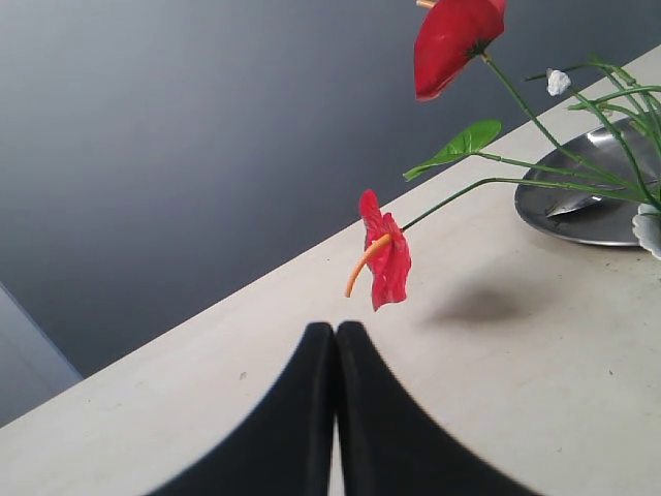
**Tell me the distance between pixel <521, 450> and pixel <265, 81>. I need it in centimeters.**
Roughly 76.4cm.

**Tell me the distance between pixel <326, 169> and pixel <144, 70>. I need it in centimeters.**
Roughly 37.2cm.

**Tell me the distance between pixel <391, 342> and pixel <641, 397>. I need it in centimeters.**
Roughly 20.3cm.

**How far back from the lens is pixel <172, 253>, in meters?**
About 1.004m.

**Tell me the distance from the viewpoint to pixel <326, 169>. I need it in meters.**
Approximately 1.007m.

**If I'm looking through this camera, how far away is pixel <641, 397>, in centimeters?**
About 31.6cm.

